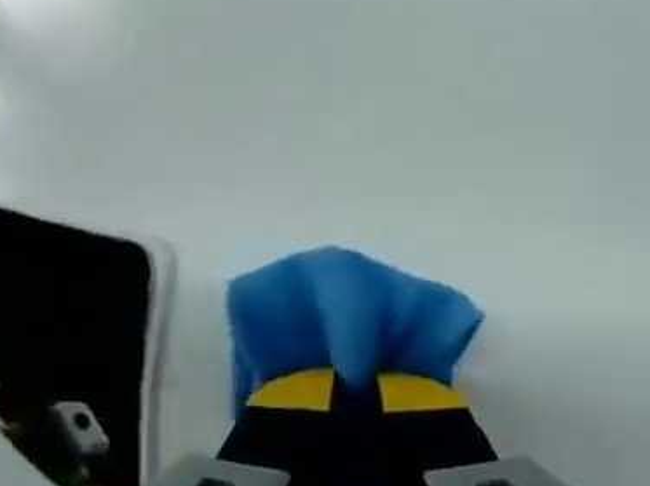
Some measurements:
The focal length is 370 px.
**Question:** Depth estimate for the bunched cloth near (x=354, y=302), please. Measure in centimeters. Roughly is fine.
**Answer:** About 11 cm from the camera.

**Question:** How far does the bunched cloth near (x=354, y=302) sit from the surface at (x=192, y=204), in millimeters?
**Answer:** Estimated: 89 mm.

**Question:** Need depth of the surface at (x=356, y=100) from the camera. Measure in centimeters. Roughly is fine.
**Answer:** Depth: 15 cm.

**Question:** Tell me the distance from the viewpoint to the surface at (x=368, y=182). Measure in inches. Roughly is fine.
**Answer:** Around 6 in.

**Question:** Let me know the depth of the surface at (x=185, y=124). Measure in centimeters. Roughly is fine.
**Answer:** Looks like 17 cm.

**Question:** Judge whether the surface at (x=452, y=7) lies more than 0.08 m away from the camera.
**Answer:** yes

